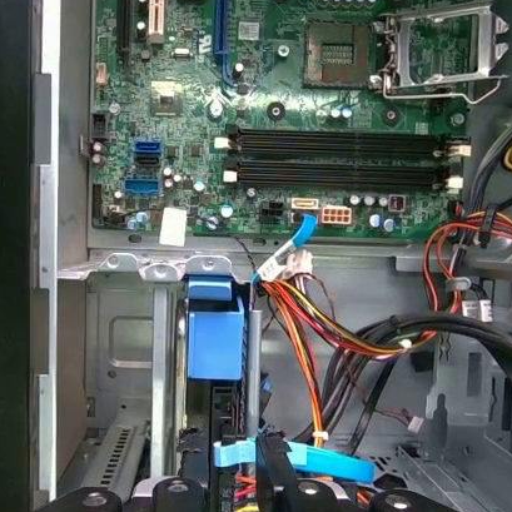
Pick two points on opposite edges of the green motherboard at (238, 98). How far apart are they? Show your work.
True span: about 24.4 cm
Opposite edges: (92, 95), (465, 104)
Apparent span = sqrt((465 - 92)^2 + (104 - 95)^2) = 373 px
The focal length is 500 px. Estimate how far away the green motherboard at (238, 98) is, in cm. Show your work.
Depth = focal length * true span / apparent span = 500 * 24.4 / 373 = 32.7 cm
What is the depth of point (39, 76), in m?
0.17
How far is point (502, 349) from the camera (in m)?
0.25
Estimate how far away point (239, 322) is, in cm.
19.3
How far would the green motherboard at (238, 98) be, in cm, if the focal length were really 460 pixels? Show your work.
Depth = focal length * true span / apparent span = 460 * 24.4 / 373 = 30.1 cm
